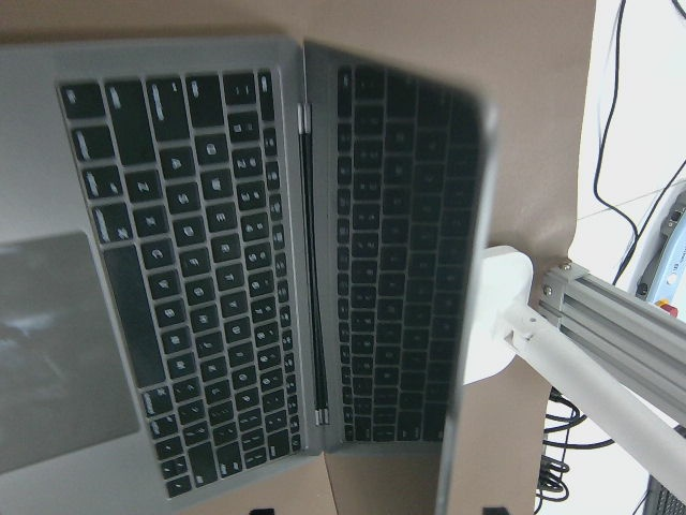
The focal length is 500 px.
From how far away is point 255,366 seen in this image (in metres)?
0.349

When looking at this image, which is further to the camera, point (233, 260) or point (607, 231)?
point (607, 231)

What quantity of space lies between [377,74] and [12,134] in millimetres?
188

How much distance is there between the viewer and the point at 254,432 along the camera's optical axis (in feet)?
1.235

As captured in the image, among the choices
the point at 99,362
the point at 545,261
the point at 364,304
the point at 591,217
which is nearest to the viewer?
the point at 99,362

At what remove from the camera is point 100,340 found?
0.966ft

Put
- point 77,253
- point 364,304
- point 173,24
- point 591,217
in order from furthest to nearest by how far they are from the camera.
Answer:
point 591,217, point 364,304, point 77,253, point 173,24

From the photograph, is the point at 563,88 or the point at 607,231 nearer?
the point at 563,88

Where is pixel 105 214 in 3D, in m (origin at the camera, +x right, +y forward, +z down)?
(-0.127, 0.265, -0.024)

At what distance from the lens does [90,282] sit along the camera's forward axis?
0.278 meters

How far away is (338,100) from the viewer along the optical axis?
280 mm

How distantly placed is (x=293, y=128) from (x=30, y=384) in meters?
0.213

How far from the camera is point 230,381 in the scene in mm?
346

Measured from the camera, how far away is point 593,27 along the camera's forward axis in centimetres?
35.8

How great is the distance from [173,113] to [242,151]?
0.042 m

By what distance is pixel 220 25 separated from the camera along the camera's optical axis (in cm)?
25.6

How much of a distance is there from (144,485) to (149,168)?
0.756 feet

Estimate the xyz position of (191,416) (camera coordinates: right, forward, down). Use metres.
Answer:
(-0.105, 0.345, 0.109)

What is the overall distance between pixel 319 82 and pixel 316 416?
254 mm

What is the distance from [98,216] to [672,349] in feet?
1.272

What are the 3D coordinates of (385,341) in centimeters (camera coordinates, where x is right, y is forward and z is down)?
(3.1, 36.9, 6.1)

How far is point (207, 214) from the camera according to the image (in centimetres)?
28.8

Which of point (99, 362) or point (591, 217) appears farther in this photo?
point (591, 217)
